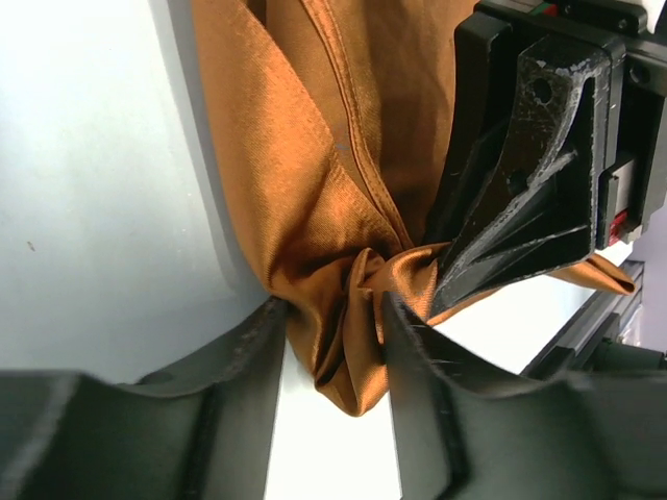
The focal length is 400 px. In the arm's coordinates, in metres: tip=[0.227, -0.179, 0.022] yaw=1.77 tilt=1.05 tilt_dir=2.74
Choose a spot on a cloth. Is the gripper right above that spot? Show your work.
Cloth: pixel (329, 93)
Spot straight below the gripper: (332, 297)
Offset right in the picture ~ 0.001 m
Offset up in the picture ~ 0.075 m
Picture right, in the arm's axes = (cos(yaw), sin(yaw)) = (cos(1.77), sin(1.77)) = (-0.198, 0.980)
Picture up, in the arm's axes = (-sin(yaw), cos(yaw)) = (-0.980, -0.198)
Move = offset right * picture right + offset up * picture up = 0.001 * (-0.198, 0.980) + 0.075 * (-0.980, -0.198) = (-0.074, -0.014) m
Target = tip + move = (0.227, -0.179) + (-0.074, -0.014) = (0.153, -0.193) m
Distance to move = sqrt((-0.074)**2 + (-0.014)**2) = 0.075 m
Lined up (within 0.02 m)? 0.075 >= 0.02, so no
